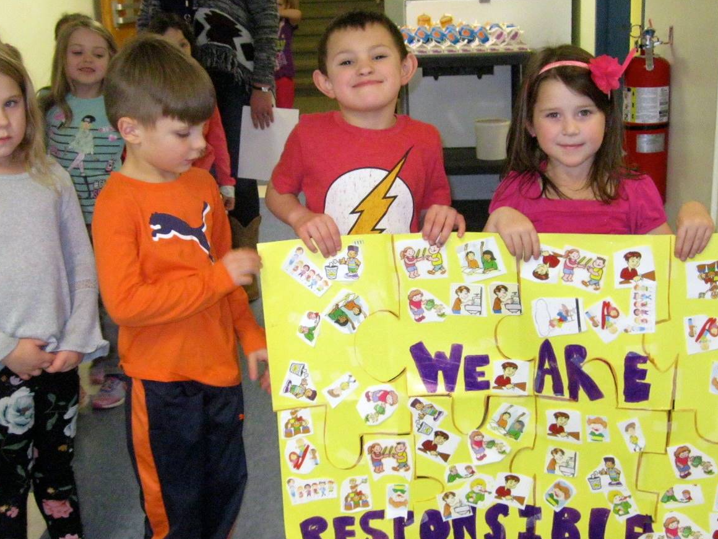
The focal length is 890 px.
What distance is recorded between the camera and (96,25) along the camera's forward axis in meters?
2.49

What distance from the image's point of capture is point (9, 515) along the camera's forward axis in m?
1.79

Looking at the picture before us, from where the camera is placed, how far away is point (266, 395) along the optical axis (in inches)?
115

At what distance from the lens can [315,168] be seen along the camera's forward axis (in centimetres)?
174

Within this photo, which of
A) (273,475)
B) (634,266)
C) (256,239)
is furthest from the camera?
(256,239)

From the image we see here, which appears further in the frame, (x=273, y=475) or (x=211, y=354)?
(x=273, y=475)

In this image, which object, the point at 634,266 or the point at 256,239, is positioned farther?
the point at 256,239

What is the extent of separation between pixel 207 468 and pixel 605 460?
2.44 feet

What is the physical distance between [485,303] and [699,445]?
44 cm

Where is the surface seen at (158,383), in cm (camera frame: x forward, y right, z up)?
(161, -36, -21)

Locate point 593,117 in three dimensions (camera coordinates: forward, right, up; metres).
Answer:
(1.65, 0.43, 0.28)

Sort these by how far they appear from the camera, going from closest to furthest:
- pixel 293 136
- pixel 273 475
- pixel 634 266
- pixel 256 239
1. pixel 634 266
2. pixel 293 136
3. pixel 273 475
4. pixel 256 239

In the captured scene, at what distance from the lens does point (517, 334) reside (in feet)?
5.10

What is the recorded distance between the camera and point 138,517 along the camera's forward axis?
2.21 m

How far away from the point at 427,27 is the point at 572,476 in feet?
9.39

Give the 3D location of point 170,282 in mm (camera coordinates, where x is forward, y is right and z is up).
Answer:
(1528, -323, -23)

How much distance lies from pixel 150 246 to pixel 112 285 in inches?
3.8

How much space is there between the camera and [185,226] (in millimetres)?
1594

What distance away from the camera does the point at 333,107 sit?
797cm

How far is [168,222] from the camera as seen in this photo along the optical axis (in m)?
1.58

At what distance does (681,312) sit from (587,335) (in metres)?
0.16

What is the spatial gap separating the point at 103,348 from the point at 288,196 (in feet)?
1.61
